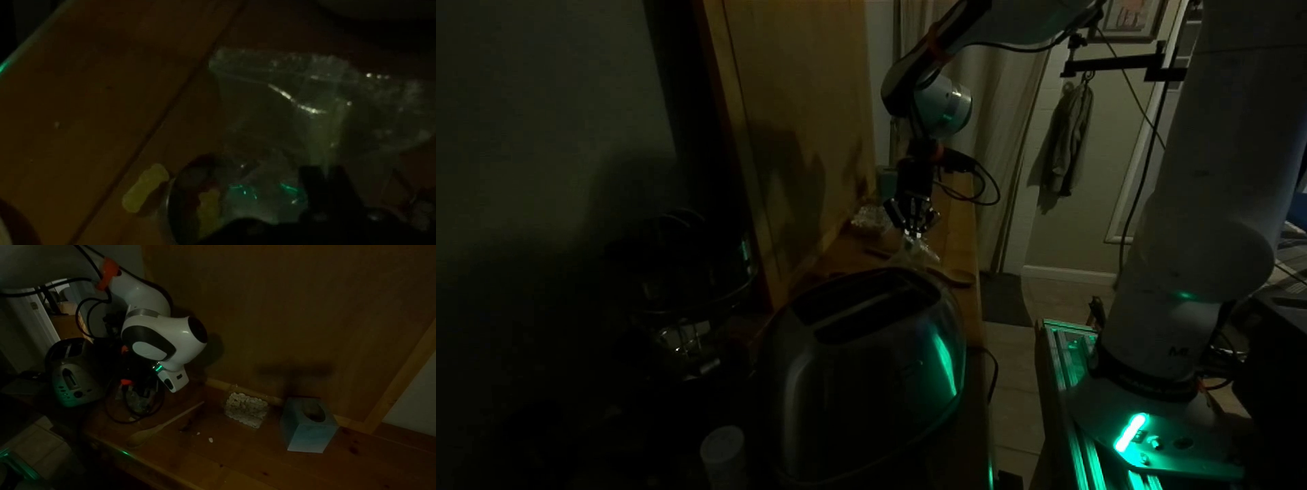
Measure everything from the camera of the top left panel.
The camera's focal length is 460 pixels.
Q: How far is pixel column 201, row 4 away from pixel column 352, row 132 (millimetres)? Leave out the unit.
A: 173
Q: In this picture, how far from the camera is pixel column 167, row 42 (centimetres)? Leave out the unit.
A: 29
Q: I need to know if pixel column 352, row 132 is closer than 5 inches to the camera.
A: nope
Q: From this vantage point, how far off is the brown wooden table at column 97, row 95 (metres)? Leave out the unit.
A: 0.27
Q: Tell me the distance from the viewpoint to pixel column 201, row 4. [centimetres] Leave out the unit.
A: 31
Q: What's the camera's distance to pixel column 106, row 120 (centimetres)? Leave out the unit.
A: 26
